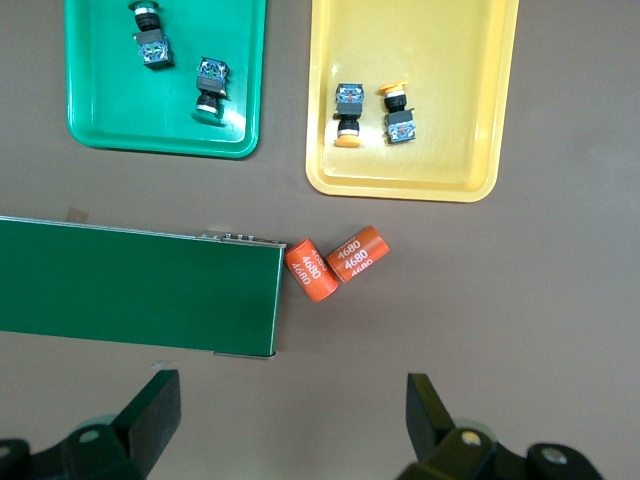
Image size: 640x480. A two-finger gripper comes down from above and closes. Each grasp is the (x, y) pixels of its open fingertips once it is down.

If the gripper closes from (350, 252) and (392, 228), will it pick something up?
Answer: No

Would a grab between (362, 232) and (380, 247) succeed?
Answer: No

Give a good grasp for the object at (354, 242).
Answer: [[344, 233], [368, 269]]

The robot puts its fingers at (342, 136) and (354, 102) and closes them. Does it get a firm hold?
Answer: No

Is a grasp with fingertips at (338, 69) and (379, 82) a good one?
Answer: No

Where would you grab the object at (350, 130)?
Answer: [[327, 115], [366, 118]]

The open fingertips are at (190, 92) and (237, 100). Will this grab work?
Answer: Yes

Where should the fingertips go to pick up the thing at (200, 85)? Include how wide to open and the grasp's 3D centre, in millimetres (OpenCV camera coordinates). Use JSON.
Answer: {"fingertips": [[193, 88], [234, 96]], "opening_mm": 56, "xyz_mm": [-147, -203, 524]}

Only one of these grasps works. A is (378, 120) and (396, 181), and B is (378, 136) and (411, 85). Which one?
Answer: B

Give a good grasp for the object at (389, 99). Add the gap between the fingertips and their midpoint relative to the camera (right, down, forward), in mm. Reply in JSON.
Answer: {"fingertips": [[376, 118], [415, 110]], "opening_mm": 56, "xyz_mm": [102, -177, 536]}

